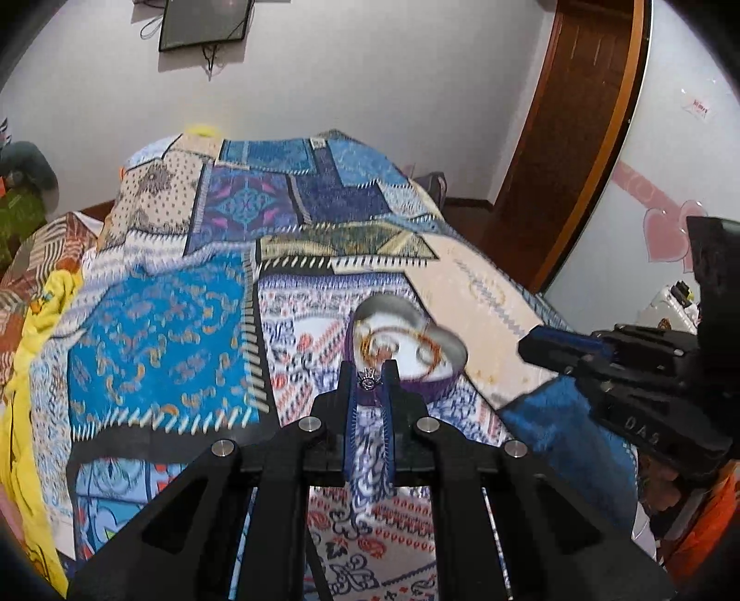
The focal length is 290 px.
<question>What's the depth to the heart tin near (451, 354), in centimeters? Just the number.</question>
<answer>22.1</answer>
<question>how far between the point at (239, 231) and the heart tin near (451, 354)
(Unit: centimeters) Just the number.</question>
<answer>38.4</answer>
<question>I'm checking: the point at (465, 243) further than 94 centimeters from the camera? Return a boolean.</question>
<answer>False</answer>
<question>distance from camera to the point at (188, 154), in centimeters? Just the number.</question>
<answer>47.7</answer>
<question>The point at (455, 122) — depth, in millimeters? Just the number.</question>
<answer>1504</answer>
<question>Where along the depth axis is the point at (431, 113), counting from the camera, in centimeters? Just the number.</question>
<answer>141.0</answer>
